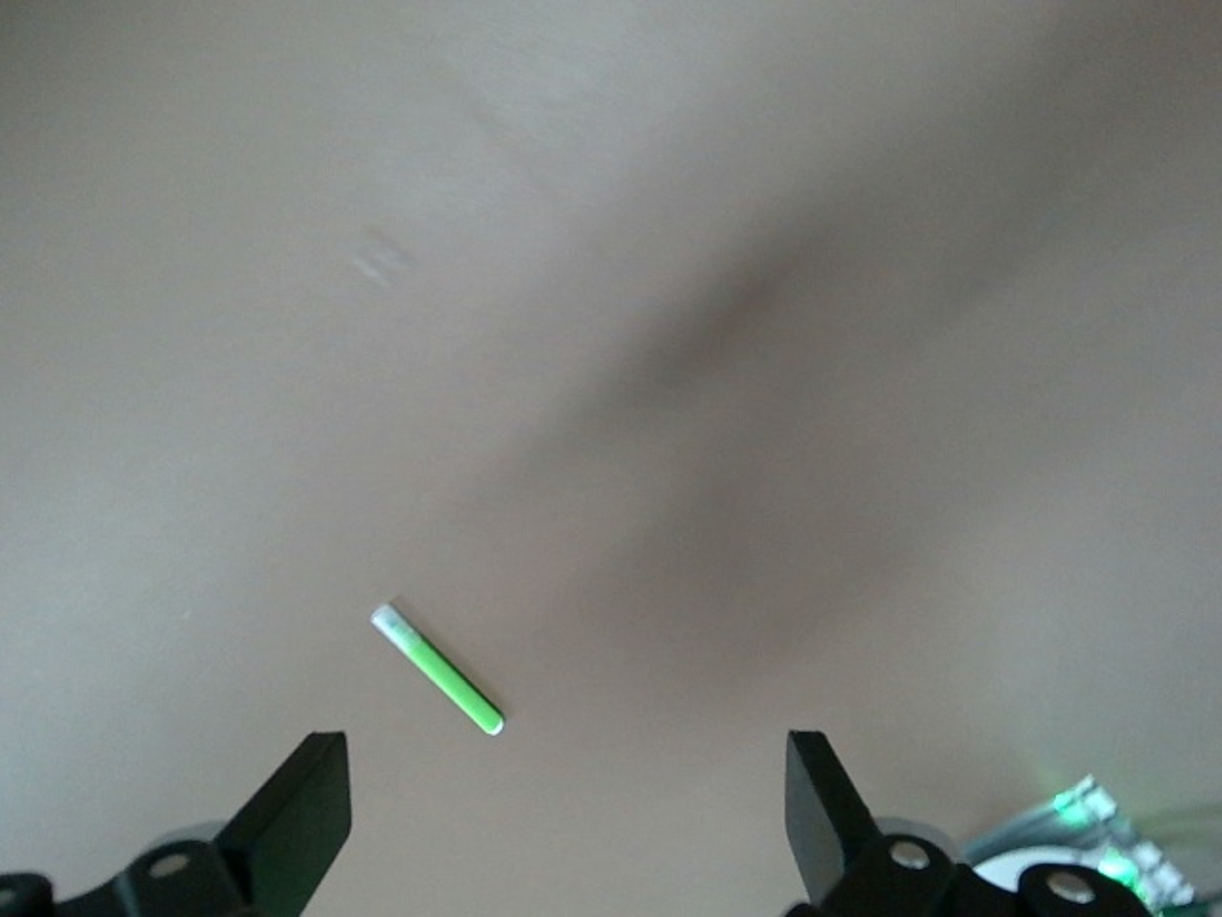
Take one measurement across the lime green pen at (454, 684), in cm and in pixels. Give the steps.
Physical size ≈ 13.2 cm
Opposite edges: (377, 610), (500, 729)
Apparent size = √((500 - 377)² + (729 - 610)²) = 171 px
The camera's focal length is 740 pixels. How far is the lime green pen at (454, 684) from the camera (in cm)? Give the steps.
Depth = focal length × physical size / apparent size = 740 × 13.2 / 171 = 57.1 cm
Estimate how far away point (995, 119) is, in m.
0.386
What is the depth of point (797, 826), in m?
0.143
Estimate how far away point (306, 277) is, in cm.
42.7
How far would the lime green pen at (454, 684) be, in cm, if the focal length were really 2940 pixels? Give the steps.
Depth = focal length × physical size / apparent size = 2940 × 13.2 / 171 = 226.9 cm
